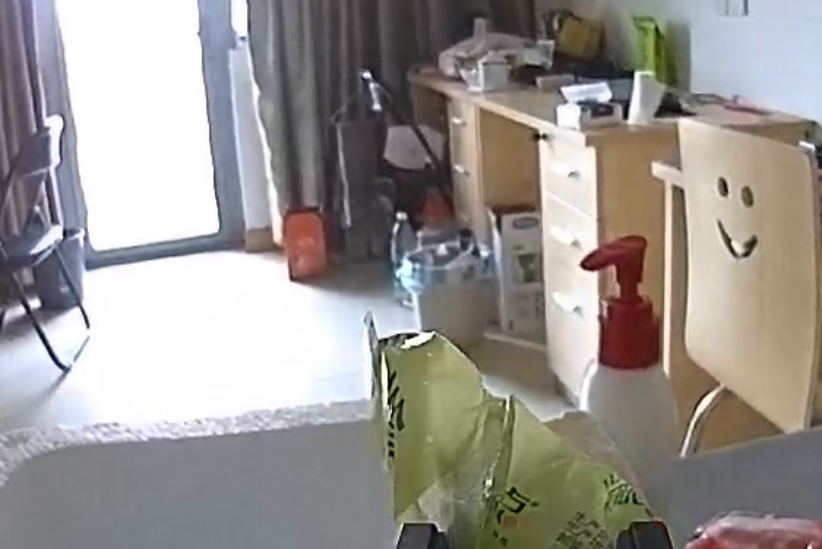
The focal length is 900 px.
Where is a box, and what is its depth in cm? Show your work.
Location: (518, 297)
Edges: (518, 211), (521, 337)
Size in pixels = √((521 − 518)² + (337 − 211)²) = 126 px
Actual size ≈ 37.2 cm
Depth = focal length × actual size ÷ size in pixels = 900 × 37.2 ÷ 126 = 265.7 cm
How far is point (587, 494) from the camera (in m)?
0.121
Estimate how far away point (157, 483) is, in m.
0.290
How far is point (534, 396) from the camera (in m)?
2.395
